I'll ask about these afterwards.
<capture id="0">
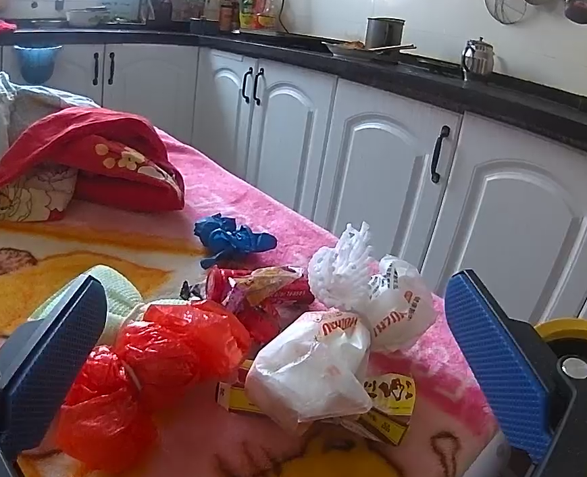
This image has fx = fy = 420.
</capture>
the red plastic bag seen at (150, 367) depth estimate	21cm
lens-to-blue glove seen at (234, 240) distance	41cm
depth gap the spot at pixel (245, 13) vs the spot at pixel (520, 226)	111cm
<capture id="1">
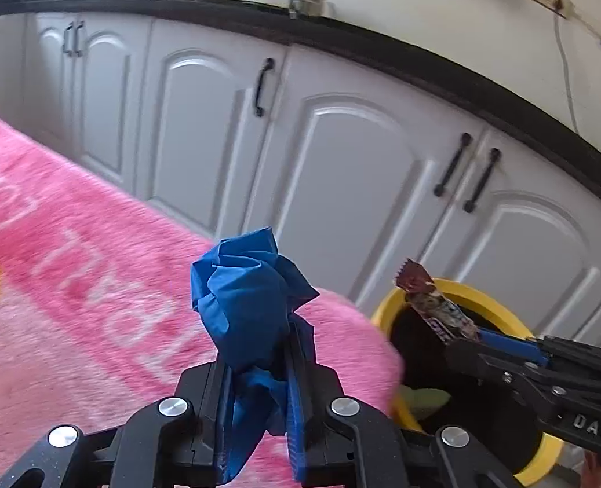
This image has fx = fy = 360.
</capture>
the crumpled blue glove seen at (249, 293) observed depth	10cm
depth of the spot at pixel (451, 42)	91cm
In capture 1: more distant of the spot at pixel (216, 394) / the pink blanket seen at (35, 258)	The pink blanket seen at (35, 258)
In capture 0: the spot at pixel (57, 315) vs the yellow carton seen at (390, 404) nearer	The spot at pixel (57, 315)
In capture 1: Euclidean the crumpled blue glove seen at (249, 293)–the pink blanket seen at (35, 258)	20cm
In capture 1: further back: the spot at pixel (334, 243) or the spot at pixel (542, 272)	The spot at pixel (334, 243)
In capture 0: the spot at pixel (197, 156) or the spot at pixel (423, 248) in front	The spot at pixel (197, 156)
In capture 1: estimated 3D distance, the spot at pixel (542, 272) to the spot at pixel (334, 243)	44cm
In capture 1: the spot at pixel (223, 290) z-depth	10cm
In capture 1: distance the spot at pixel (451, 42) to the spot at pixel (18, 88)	166cm
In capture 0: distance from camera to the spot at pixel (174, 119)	169cm
